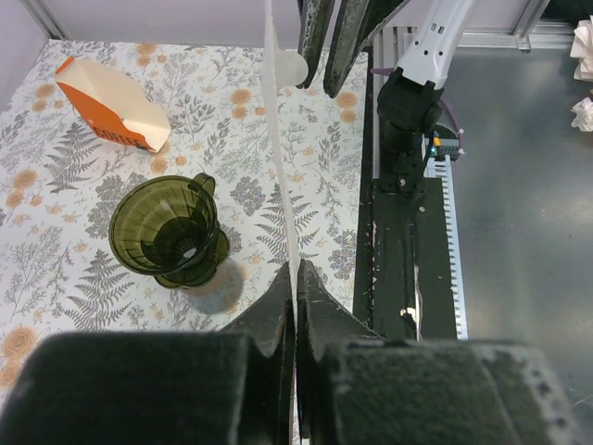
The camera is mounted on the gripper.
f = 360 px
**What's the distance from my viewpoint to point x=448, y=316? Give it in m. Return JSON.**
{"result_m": 0.496}

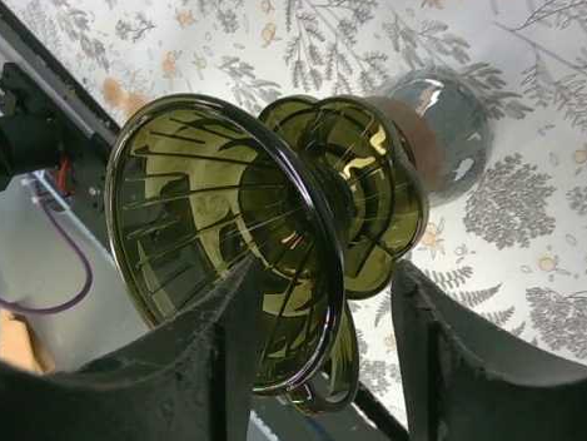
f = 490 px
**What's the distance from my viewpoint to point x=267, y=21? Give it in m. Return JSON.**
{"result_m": 0.368}

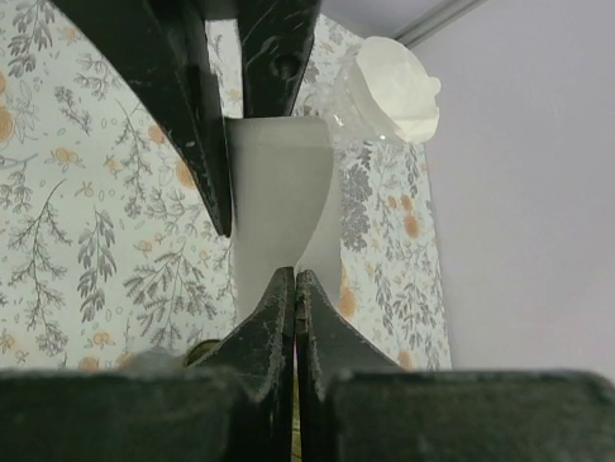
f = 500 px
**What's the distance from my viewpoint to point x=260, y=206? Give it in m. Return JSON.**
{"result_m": 0.161}

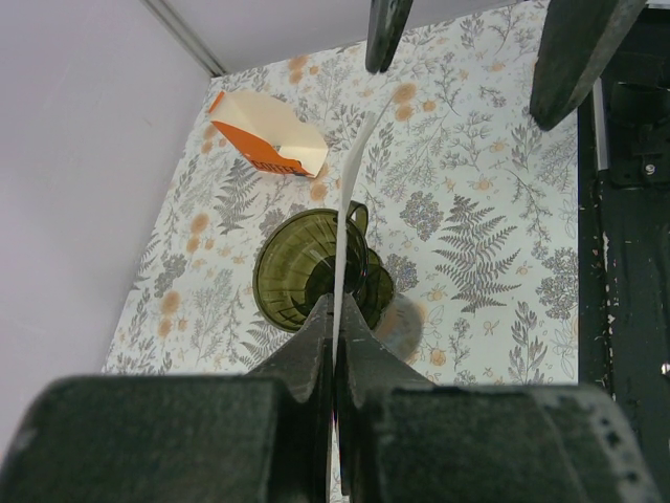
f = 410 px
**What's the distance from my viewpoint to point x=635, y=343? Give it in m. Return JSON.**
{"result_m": 0.385}

